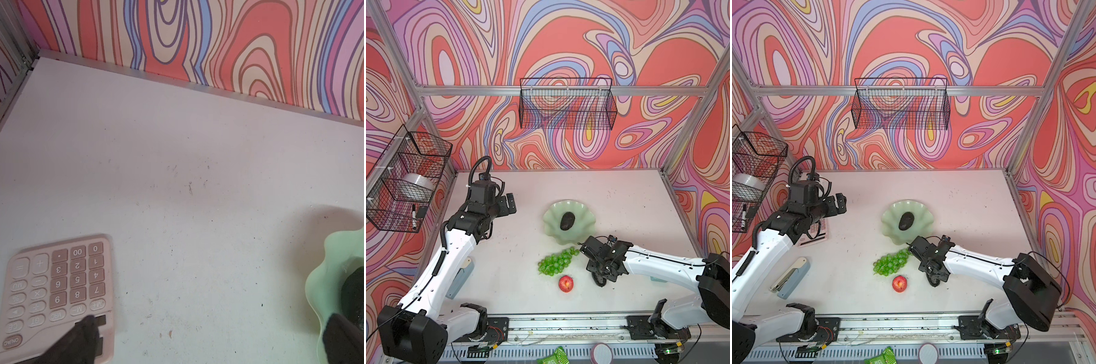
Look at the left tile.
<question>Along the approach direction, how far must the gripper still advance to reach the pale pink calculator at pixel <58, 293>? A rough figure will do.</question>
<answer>14 cm</answer>
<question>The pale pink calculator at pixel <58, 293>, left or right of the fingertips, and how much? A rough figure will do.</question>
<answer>left by 18 cm</answer>
